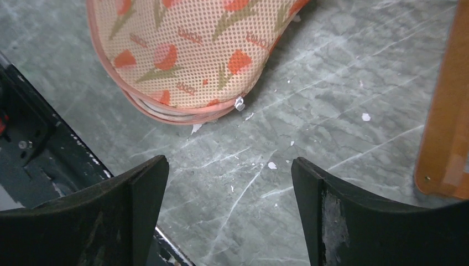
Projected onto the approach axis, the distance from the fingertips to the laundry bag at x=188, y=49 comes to ten centimetres.
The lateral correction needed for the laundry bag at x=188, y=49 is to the left.
